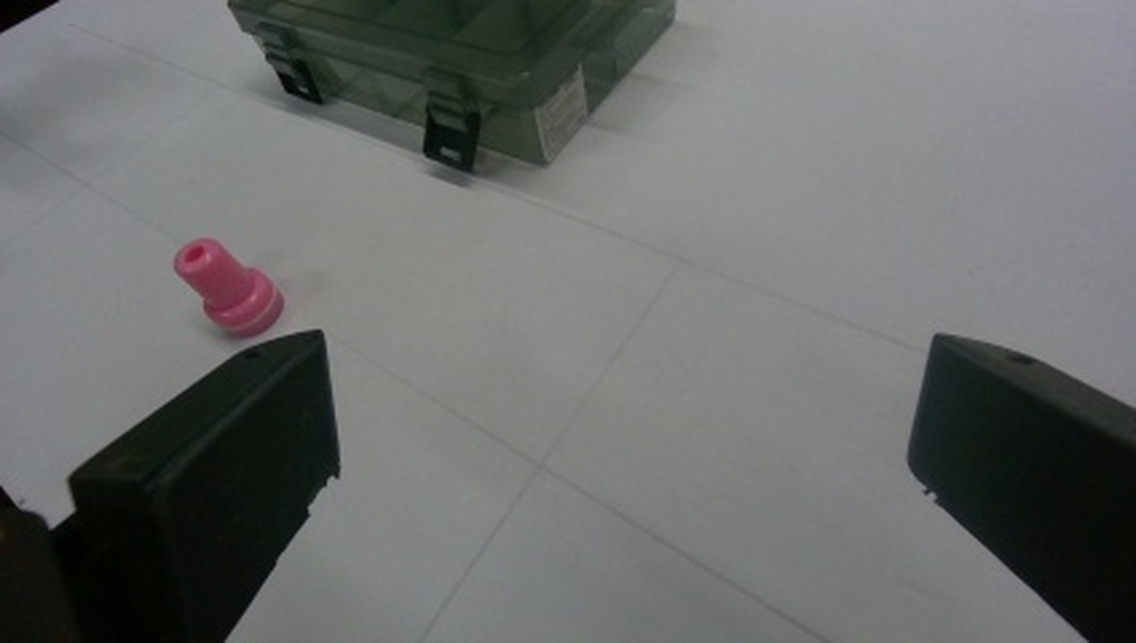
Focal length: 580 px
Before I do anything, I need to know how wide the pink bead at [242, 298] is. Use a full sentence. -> The true width of the pink bead at [242, 298] is 2.1 cm.
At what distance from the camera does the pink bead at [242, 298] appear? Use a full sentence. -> The pink bead at [242, 298] is at a depth of 22.2 cm.
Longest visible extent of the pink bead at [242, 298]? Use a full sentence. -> The estimated length of the pink bead at [242, 298] is 4.1 cm.
